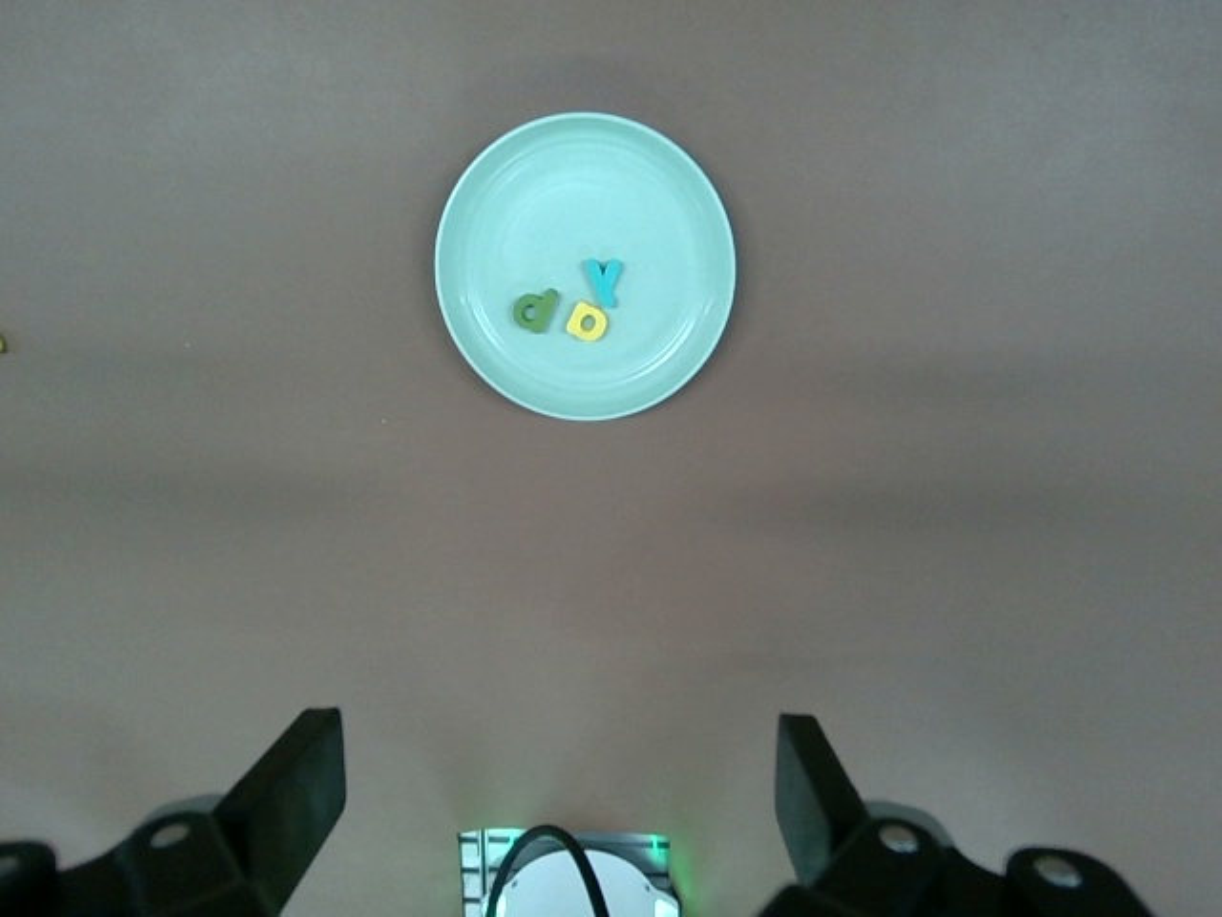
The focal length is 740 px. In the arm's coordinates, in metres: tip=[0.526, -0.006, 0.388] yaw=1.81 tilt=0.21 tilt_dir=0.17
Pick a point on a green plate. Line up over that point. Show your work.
Green plate: at (497, 201)
Going straight down, the gripper lands at: (601, 374)
Offset right in the image ≈ -0.066 m
Offset up in the image ≈ 0.118 m
Image right, in the arm's axes = (cos(yaw), sin(yaw)) = (cos(1.81), sin(1.81)) = (-0.237, 0.972)
Image up, in the arm's axes = (-sin(yaw), cos(yaw)) = (-0.972, -0.237)
Move = offset right × image right + offset up × image up = -0.066 × (-0.237, 0.972) + 0.118 × (-0.972, -0.237) = (-0.099, -0.092) m
Target = tip + move = (0.526, -0.006) + (-0.099, -0.092) = (0.427, -0.098) m
Distance to move = √((-0.099)² + (-0.092)²) = 0.135 m
Already lined up (within 0.02 m)? 0.135 ≥ 0.02, so no
